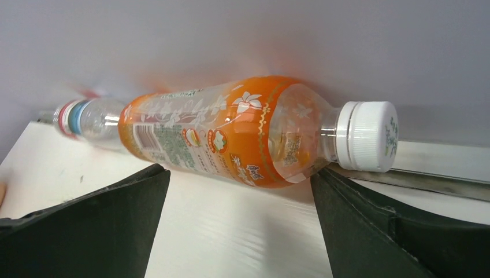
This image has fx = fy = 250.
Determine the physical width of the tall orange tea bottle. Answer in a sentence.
It's about 2.1 inches across.
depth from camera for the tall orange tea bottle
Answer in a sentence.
That's 4.3 inches.
